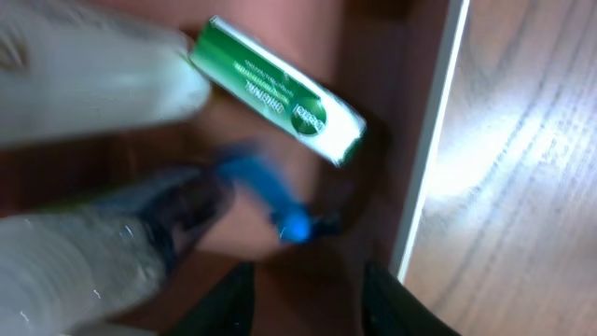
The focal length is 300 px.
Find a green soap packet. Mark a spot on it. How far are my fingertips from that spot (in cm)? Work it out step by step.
Where the fingertips would meet: at (297, 275), depth ≈ 9.5 cm
Green soap packet: at (286, 97), depth ≈ 14.7 cm
Forward = object depth - fingertip depth = 14.7 - 9.5 = 5.2 cm
Right of the fingertips ≈ -0.6 cm
Down from the fingertips ≈ -6.8 cm
Total distance = sqrt(forward^2 + right^2 + down^2) = sqrt(5.2^2 + (-0.6)^2 + (-6.8)^2) = 8.6 cm
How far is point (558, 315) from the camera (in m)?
0.212
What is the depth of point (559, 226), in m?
0.198
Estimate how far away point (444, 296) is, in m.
0.216
